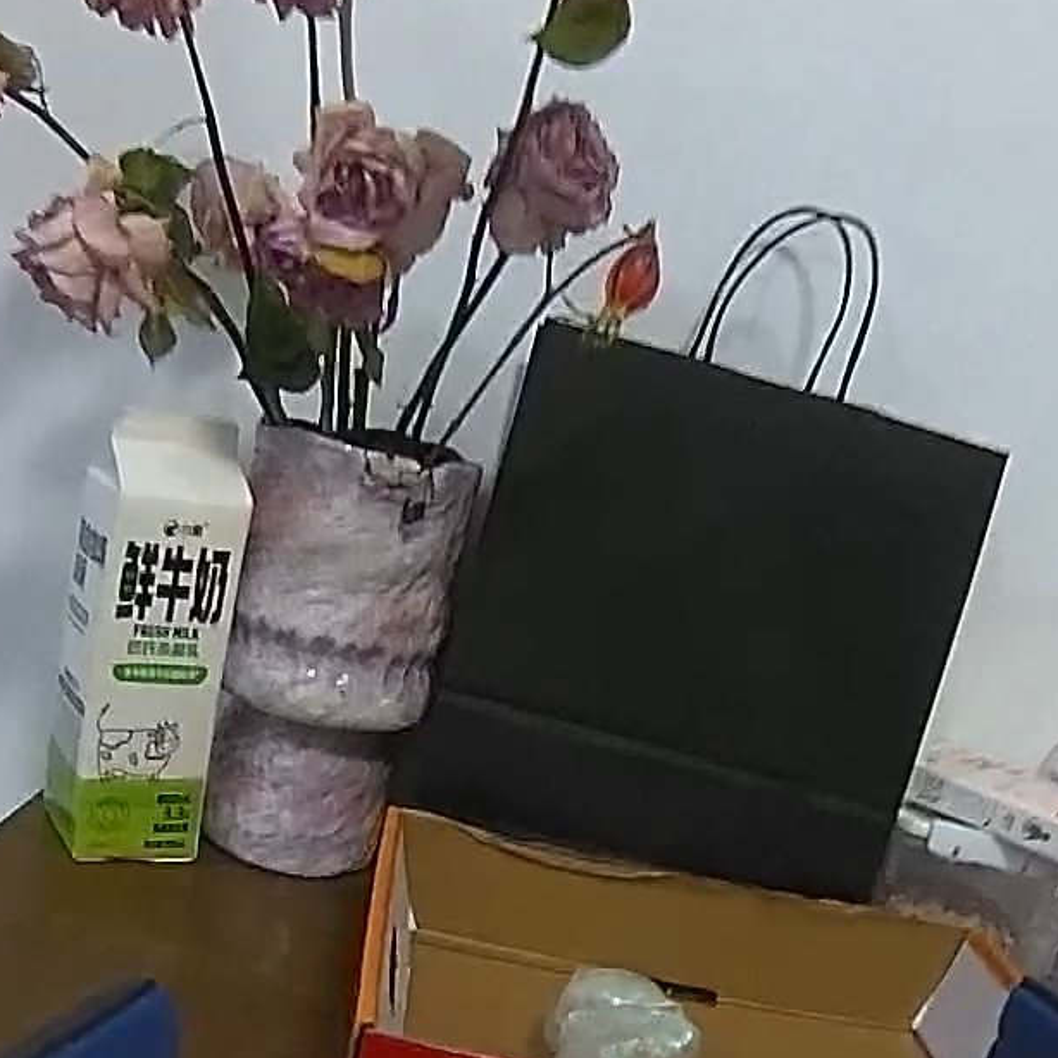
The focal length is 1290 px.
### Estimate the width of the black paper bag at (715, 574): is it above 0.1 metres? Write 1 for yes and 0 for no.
1

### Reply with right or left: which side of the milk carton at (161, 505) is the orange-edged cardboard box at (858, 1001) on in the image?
right

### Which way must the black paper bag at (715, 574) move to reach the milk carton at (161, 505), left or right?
left

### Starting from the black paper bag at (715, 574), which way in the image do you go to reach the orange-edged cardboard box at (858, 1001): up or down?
down

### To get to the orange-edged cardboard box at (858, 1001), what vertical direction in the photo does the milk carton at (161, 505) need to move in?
down

